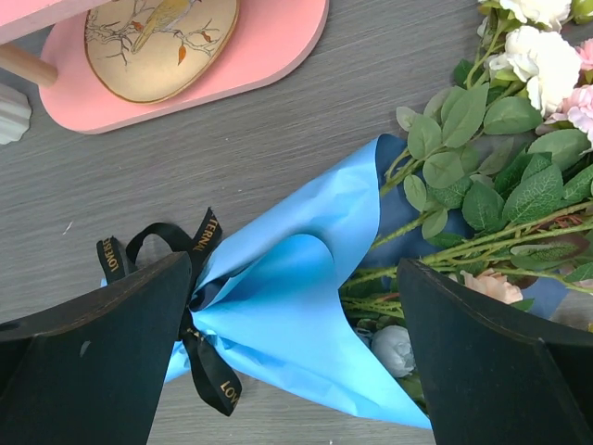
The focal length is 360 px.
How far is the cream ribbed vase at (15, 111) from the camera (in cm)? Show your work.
True size ≈ 6.9 cm
Edge pixels: (15, 90), (15, 140)
Apparent size = 140 - 90 = 50 px
Depth = focal length * true size / apparent size = 360 * 6.9 / 50 = 49.7 cm
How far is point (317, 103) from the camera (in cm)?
39.3
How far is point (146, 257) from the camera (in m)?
0.441
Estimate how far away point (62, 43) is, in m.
0.470
